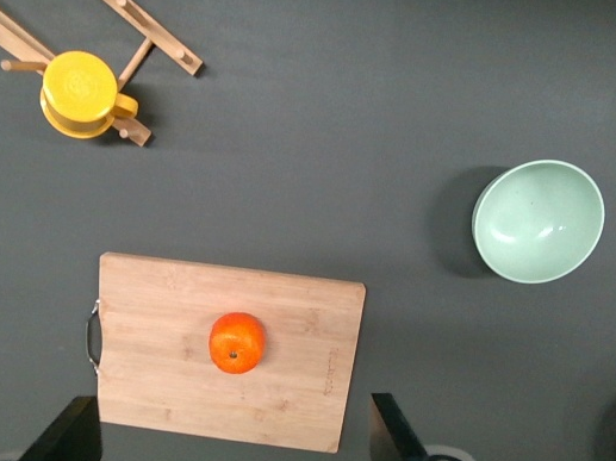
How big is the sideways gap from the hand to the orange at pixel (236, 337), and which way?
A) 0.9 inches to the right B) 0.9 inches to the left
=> B
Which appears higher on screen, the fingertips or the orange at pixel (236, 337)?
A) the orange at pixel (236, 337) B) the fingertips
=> A
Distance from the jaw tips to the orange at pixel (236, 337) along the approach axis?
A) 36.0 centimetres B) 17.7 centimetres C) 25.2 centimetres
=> A
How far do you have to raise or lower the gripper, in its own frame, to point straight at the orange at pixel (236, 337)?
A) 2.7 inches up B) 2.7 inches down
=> B
